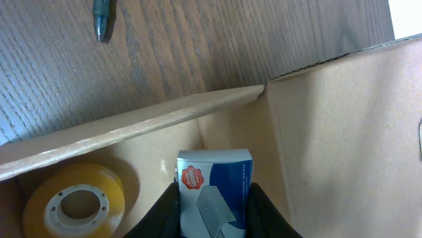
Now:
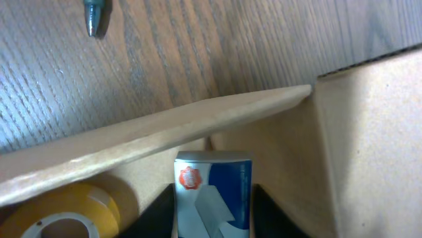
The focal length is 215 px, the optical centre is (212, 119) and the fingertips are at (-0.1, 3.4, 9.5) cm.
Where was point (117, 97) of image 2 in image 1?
[121, 92]
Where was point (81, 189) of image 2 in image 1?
[92, 167]
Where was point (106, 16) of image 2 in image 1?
[111, 24]
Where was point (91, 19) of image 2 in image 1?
[99, 27]
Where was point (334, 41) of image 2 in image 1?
[308, 43]
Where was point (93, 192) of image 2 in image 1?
[103, 169]
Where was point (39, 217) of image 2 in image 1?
[60, 189]
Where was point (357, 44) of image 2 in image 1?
[328, 46]
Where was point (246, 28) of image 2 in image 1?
[230, 32]
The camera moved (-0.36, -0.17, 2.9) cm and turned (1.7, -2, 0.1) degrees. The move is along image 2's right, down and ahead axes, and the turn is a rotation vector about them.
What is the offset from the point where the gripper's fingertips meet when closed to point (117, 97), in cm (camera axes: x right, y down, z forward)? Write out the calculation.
Same point in image 1: (121, 92)
Lens distortion: small
Without the rotation = (121, 92) rotated by (-1.7, 2, -0.1) degrees = (130, 99)
Parallax in x = 130 - 117 = 13 px
Pixels from centre = 130 - 212 = -82 px
Depth = (focal length * move right - pixels from centre * move ahead) / parallax = (215 * (-0.36) - (-82) * 2.9) / 13 = (-77.4 - (-237.8)) / 13 = 160.4 / 13 = 12.3 cm
Right of the camera = (x - centre x) * depth / focal length = (117 - 212) * 12.3 / 215 = -5.4 cm
Down from the camera = (y - centre y) * depth / focal length = (97 - 119) * 12.3 / 215 = -1.3 cm
From the fingertips = (right, down, depth) - fingertips = (-5.4, -1.3, 12.3) - (-0.1, 3.4, 9.5) = (-5.3, -4.7, 2.8) cm
If I closed now, would that point be between the fingertips? no
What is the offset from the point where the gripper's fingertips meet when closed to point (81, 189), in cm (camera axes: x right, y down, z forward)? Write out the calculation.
Same point in image 1: (92, 167)
Lens distortion: small
Without the rotation = (92, 167) rotated by (-1.7, 2, -0.1) degrees = (101, 173)
Parallax in x = 101 - 81 = 20 px
Pixels from centre = 101 - 212 = -111 px
Depth = (focal length * move right - pixels from centre * move ahead) / parallax = (215 * (-0.36) - (-111) * 2.9) / 20 = (-77.4 - (-321.9)) / 20 = 244.5 / 20 = 12.2 cm
Right of the camera = (x - centre x) * depth / focal length = (81 - 212) * 12.2 / 215 = -7.4 cm
Down from the camera = (y - centre y) * depth / focal length = (189 - 119) * 12.2 / 215 = 4.0 cm
From the fingertips = (right, down, depth) - fingertips = (-7.4, 4.0, 12.2) - (-0.1, 3.4, 9.5) = (-7.3, 0.6, 2.7) cm
If I closed now, would that point be between the fingertips? no
